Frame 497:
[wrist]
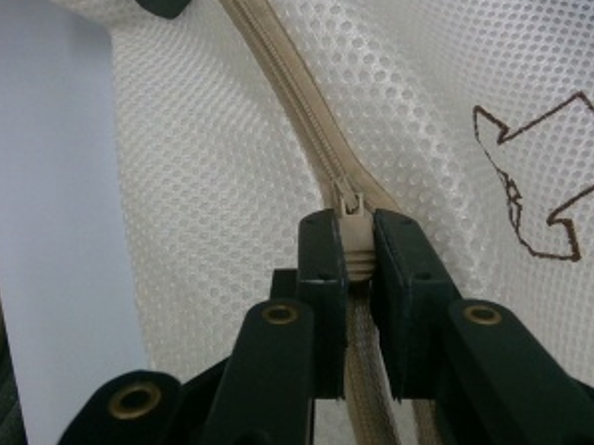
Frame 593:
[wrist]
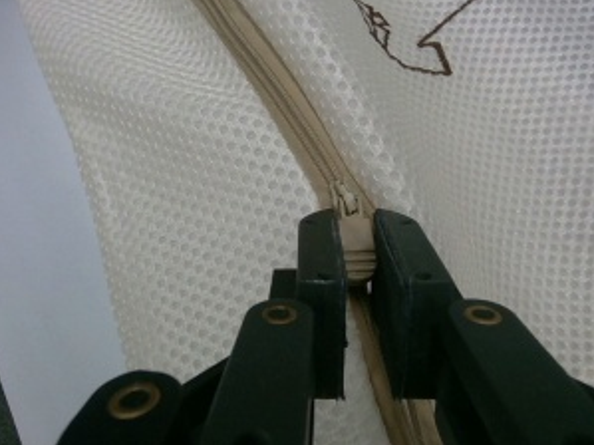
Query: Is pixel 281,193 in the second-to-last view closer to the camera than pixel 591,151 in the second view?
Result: Yes
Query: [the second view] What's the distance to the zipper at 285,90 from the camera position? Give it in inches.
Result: Around 4.2 inches
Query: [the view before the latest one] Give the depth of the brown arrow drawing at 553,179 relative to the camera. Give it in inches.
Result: Around 5.8 inches
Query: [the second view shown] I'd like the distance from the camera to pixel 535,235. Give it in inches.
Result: Around 5.6 inches
